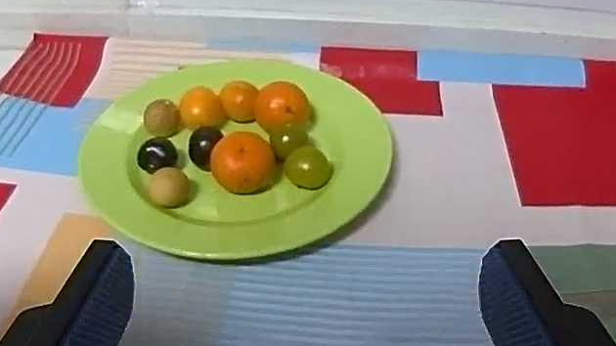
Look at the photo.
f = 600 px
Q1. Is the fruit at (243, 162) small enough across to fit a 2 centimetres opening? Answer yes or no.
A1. No

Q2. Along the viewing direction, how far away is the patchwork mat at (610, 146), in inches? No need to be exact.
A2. About 17 inches.

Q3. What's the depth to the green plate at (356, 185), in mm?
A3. Roughly 378 millimetres.

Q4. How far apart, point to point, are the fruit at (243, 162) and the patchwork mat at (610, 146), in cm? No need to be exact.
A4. ~29 centimetres

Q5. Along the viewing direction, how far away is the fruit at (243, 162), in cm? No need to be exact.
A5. Approximately 37 centimetres.

